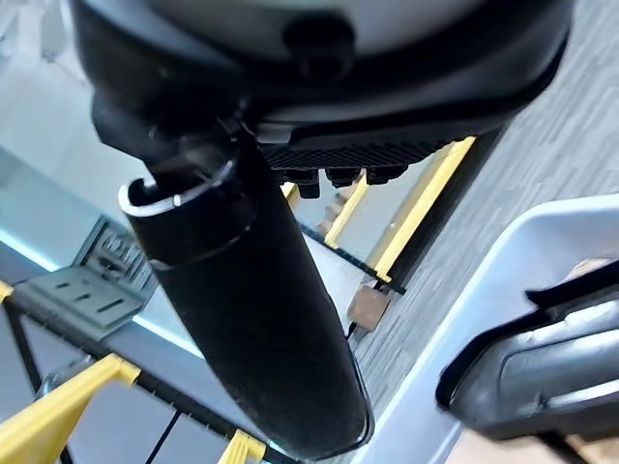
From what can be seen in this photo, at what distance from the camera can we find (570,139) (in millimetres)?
1087

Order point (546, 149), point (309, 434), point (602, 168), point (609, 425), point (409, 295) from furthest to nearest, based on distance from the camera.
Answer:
point (409, 295)
point (546, 149)
point (602, 168)
point (609, 425)
point (309, 434)

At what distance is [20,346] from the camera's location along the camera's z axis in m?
0.76

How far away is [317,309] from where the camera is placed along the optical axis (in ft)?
0.28

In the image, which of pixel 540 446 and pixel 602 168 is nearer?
pixel 540 446

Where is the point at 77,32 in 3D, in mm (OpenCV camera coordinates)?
(-41, -36, 50)

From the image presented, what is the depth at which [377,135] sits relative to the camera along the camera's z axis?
2.66 inches

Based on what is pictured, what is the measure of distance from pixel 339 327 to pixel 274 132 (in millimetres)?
64

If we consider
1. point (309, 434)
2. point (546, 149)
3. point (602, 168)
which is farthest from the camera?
point (546, 149)

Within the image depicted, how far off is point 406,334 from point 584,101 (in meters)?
1.20

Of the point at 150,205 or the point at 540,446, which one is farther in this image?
the point at 540,446

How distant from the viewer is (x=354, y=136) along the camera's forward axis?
0.223 feet

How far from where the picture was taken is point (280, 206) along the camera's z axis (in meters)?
0.07

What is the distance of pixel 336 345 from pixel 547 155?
4.865 ft

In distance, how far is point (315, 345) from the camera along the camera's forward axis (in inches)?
3.39

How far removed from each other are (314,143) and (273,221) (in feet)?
0.07

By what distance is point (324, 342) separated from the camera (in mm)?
89

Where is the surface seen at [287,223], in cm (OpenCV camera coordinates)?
(-0.6, -0.5, 7.6)

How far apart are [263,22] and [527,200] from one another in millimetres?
1384

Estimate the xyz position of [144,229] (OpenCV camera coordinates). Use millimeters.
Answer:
(-37, -3, 65)

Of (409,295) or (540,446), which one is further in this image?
(409,295)

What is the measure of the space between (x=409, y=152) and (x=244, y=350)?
69 millimetres

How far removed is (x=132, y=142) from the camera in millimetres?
62
